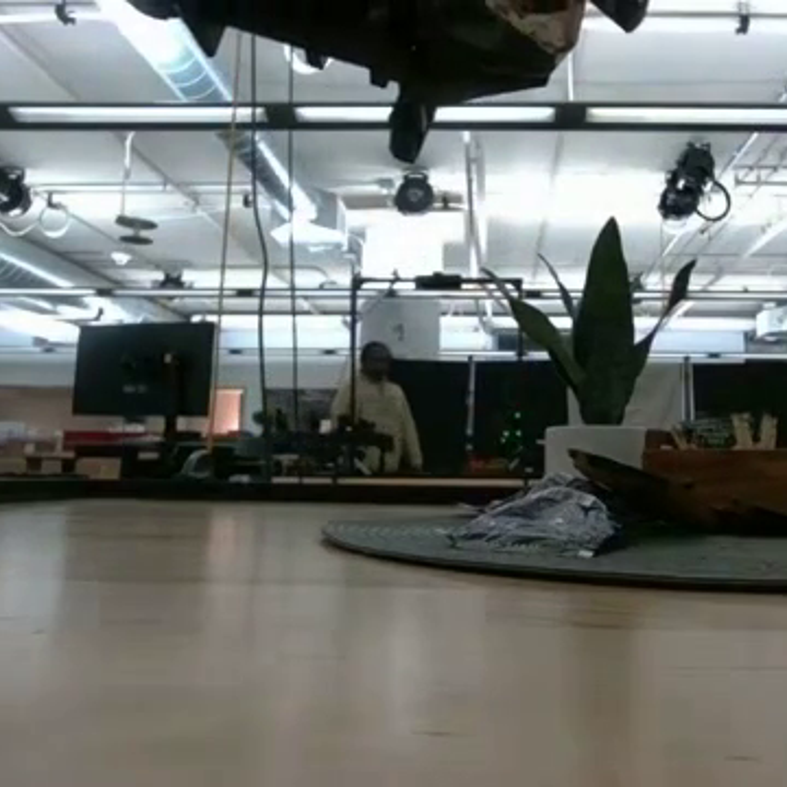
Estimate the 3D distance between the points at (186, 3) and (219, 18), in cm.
2.3
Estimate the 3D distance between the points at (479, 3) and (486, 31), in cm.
1.8
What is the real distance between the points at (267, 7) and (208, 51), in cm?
5.1
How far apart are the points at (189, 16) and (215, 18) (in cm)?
2.4
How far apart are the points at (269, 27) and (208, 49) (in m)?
0.043
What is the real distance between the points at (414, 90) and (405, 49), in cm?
2.8
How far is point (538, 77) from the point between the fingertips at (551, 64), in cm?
1.1
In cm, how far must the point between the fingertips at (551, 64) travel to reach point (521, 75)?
1.9
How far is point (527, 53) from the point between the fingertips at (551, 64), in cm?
2.1
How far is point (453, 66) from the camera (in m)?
0.432
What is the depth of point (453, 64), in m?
0.433
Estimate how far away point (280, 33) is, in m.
0.424
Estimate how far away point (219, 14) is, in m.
0.422
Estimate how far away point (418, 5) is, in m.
0.400
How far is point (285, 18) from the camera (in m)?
0.412
